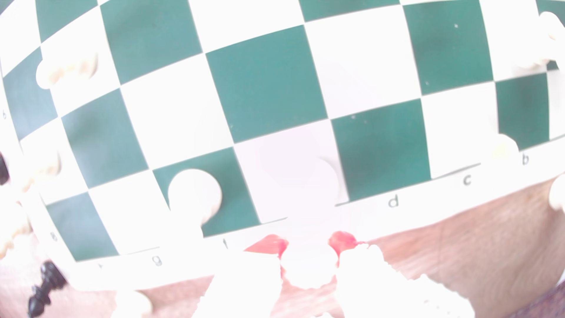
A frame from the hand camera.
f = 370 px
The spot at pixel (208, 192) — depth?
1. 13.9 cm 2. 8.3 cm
1.
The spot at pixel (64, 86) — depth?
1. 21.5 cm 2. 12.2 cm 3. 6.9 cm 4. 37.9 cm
2.
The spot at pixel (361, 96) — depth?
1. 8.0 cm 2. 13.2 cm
2.
